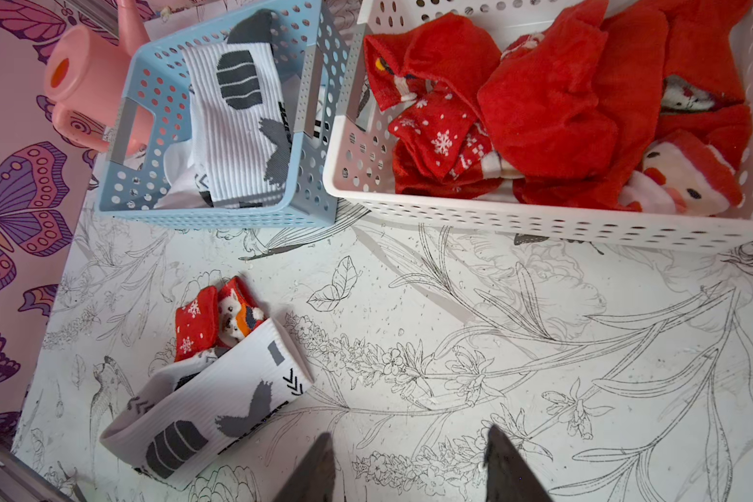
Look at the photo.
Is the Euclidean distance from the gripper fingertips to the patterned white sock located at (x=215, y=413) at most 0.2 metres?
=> No.
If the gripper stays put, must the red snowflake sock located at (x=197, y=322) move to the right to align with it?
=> Yes.
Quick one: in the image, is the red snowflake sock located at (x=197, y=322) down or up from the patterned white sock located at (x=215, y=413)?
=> Up.
